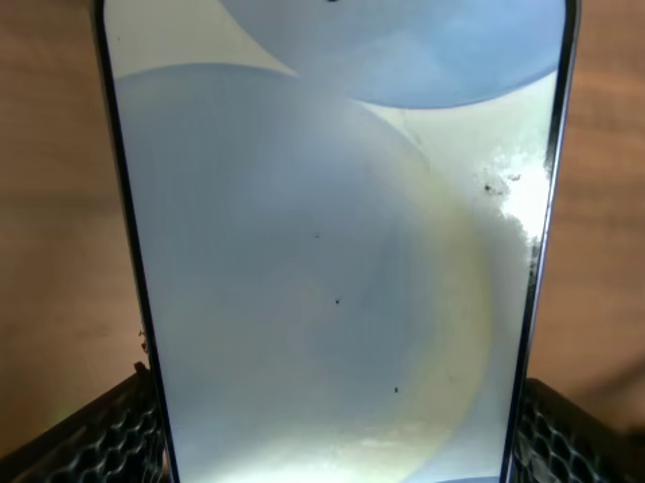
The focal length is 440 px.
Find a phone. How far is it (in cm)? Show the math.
Pixel: (336, 126)
Edges: (129, 241), (544, 241)
Span in pixels = 544 - 129 = 415 px
Physical span ≈ 7.6 cm
Depth = focal length * physical span / span in pixels = 440 * 7.6 / 415 = 8.1 cm
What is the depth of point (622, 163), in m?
0.215
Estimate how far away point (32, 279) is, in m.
0.212
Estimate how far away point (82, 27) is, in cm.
14.2
